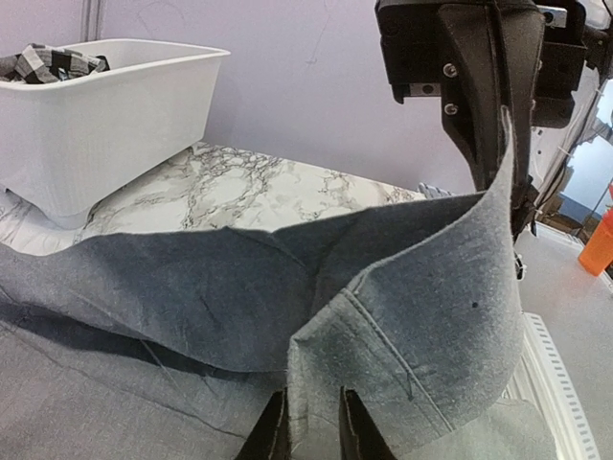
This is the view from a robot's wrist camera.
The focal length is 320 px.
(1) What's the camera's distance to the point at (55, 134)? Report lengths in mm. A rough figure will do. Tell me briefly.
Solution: 214 mm.
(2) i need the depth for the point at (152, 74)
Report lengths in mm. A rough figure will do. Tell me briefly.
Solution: Estimated at 293 mm.
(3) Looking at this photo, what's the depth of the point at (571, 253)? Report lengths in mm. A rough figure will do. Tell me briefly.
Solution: That's 607 mm.
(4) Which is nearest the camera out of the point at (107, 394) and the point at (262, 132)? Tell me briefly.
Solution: Looks like the point at (107, 394).
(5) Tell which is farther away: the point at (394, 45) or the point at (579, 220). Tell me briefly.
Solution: The point at (579, 220) is further.
